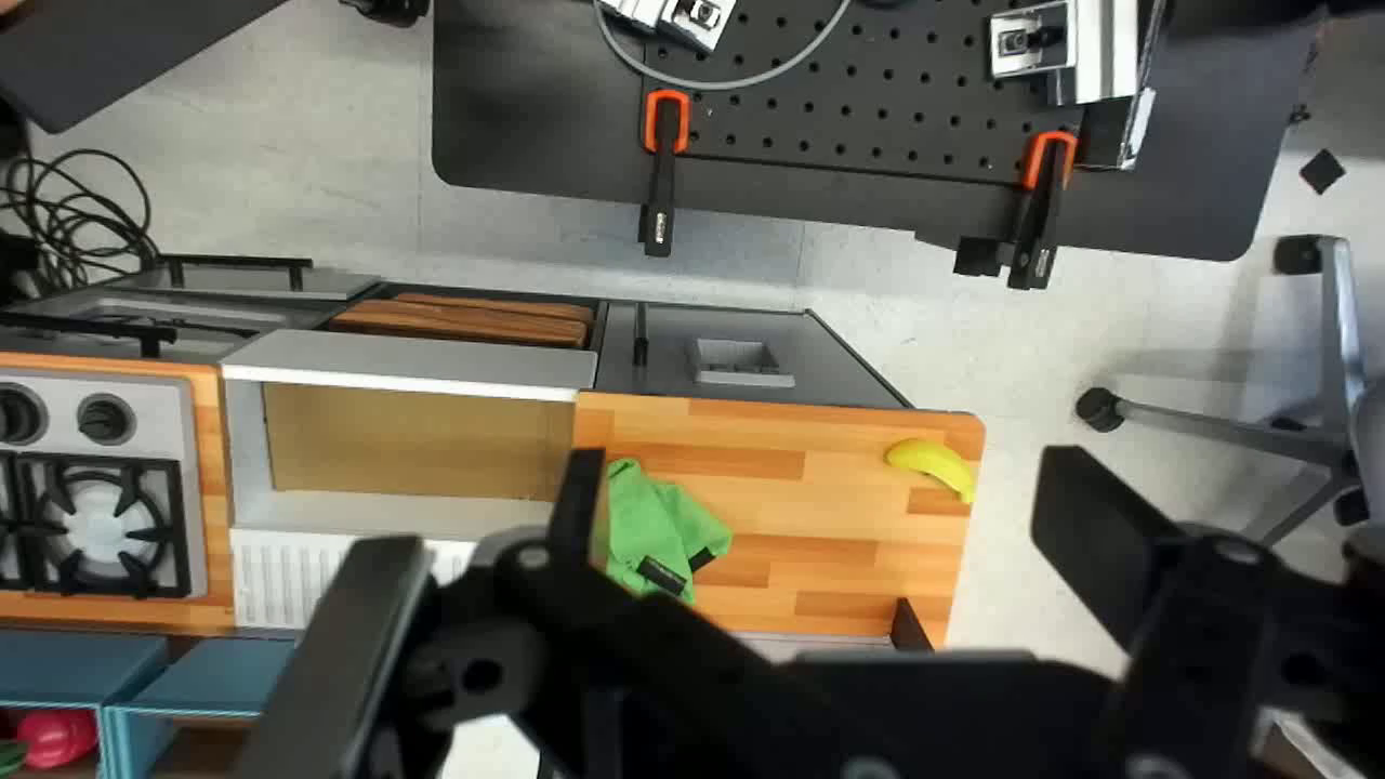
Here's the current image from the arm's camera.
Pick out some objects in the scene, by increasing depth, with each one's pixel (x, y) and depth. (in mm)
- orange black clamp: [667, 113]; 541 mm
- orange black clamp: [1051, 157]; 549 mm
- blue storage bin: [39, 669]; 701 mm
- red toy vegetable: [53, 738]; 710 mm
- blue storage bin: [218, 678]; 716 mm
- green cloth: [648, 517]; 730 mm
- gas stove: [100, 491]; 735 mm
- yellow banana: [935, 459]; 749 mm
- wooden cutting board: [829, 536]; 793 mm
- white open cabinet: [337, 439]; 837 mm
- wooden cutting board: [369, 316]; 986 mm
- office chair: [1348, 440]; 1214 mm
- black cable: [75, 227]; 1224 mm

